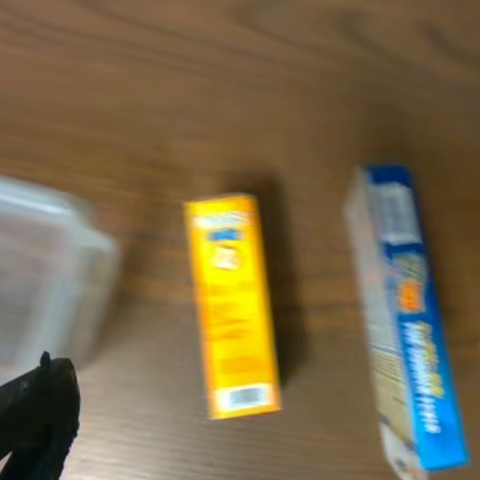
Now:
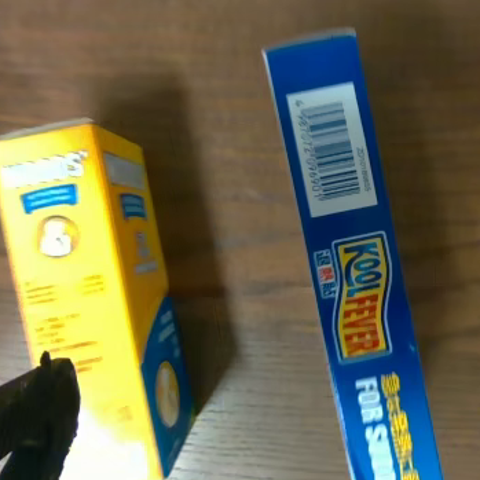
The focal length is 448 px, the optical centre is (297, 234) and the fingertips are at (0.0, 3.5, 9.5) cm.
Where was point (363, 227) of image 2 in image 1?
[411, 250]
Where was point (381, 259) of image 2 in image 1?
[422, 268]
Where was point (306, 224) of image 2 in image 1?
[382, 247]
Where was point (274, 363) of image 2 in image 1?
[331, 358]
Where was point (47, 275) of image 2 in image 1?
[219, 279]
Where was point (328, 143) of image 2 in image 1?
[393, 210]
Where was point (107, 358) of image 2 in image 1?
[254, 330]
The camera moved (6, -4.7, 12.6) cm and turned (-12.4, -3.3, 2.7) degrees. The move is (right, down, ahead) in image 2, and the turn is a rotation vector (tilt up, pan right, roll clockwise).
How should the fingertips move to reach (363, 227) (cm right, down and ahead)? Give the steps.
In image 1: (411, 250)
Lens distortion: small
With the camera's turn undone = (411, 250) rotated by (12.4, 3.3, -2.7) degrees = (440, 145)
Parallax in y = 145 - 227 = -82 px
Pixels from centre = 145 - 234 = -89 px
Depth = (focal length * move down - pixels from centre * move ahead) / parallax = (448 * (-4.7) - (-89) * 12.6) / (-82) = (-2105.6 - (-1121.4)) / (-82) = -984.2 / (-82) = 12.0 cm
Right of the camera = (x - centre x) * depth / focal length = (363 - 297) * 12.0 / 448 = 1.8 cm
Down from the camera = (y - centre y) * depth / focal length = (227 - 234) * 12.0 / 448 = -0.2 cm
Offset = (right, down, depth) - fingertips = (1.8, -0.2, 12.0) - (0.0, 3.5, 9.5) = (1.8, -3.7, 2.5) cm
Between the fingers? no
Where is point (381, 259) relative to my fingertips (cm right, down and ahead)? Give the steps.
In image 1: (422, 268)
Lens distortion: small
With the camera's turn undone = (422, 268) rotated by (12.4, 3.3, -2.7) degrees = (451, 164)
Parallax in y = 164 - 259 = -95 px
Pixels from centre = 164 - 234 = -70 px
Depth = (focal length * move down - pixels from centre * move ahead) / parallax = (448 * (-4.7) - (-70) * 12.6) / (-95) = (-2105.6 - (-882)) / (-95) = -1223.6 / (-95) = 12.9 cm
Right of the camera = (x - centre x) * depth / focal length = (381 - 297) * 12.9 / 448 = 2.4 cm
Down from the camera = (y - centre y) * depth / focal length = (259 - 234) * 12.9 / 448 = 0.7 cm
Offset = (right, down, depth) - fingertips = (2.4, 0.7, 12.9) - (0.0, 3.5, 9.5) = (2.4, -2.8, 3.4) cm
Between the fingers? no
